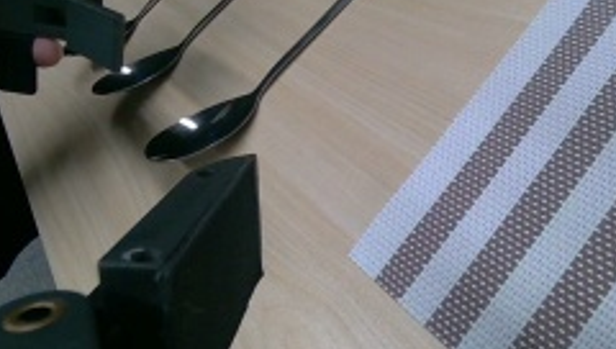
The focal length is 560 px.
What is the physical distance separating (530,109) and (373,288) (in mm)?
71

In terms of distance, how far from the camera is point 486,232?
0.149 m

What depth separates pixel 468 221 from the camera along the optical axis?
15.4 centimetres

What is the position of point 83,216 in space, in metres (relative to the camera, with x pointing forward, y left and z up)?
(0.291, 0.107, -0.020)

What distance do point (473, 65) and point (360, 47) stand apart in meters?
0.057

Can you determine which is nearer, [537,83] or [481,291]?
[481,291]

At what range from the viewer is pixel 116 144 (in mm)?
311

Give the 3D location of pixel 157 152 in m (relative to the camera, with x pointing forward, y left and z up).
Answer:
(0.241, 0.060, 0.009)

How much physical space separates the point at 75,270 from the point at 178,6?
0.575 ft

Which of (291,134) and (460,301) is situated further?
(291,134)

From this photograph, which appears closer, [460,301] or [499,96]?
[460,301]

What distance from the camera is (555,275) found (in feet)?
0.431

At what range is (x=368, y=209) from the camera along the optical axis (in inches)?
7.07

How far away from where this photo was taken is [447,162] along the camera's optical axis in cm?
16.9

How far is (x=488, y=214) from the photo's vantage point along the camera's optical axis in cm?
15.1

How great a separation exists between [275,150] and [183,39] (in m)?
0.133

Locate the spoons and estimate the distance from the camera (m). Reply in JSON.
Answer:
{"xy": [234, 114], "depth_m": 0.245}

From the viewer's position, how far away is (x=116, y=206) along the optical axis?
0.912ft
